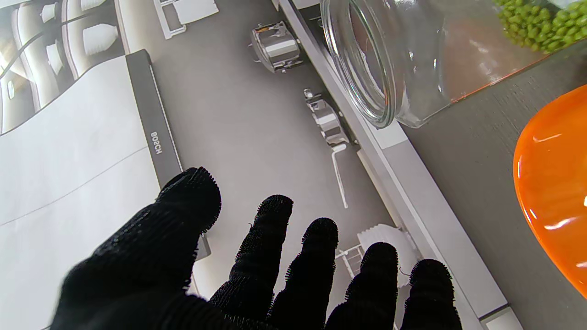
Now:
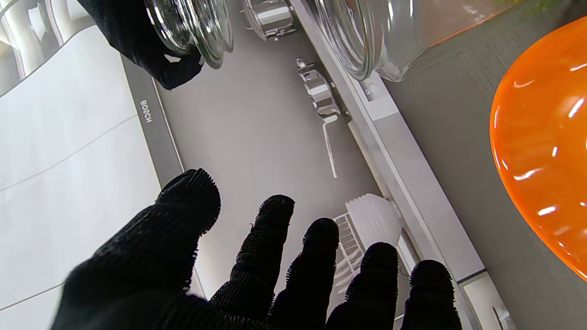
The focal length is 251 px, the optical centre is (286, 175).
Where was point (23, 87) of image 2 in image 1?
[38, 119]
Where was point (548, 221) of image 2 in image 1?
[582, 272]
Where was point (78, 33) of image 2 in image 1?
[92, 67]
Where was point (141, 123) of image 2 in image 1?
[151, 155]
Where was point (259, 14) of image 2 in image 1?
[267, 48]
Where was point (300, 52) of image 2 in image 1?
[307, 82]
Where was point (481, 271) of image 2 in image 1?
[504, 306]
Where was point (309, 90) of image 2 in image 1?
[317, 119]
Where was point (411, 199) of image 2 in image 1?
[425, 230]
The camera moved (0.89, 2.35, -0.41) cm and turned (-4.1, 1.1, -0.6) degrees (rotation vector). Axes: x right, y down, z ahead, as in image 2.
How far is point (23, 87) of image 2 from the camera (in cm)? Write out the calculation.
Match in image 1: (38, 119)
Lens distortion: too large to triangulate
Estimated depth ~ 58.0 cm
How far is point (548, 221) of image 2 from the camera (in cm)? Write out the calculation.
Match in image 1: (582, 272)
Lens distortion: too large to triangulate
Estimated depth ~ 17.9 cm
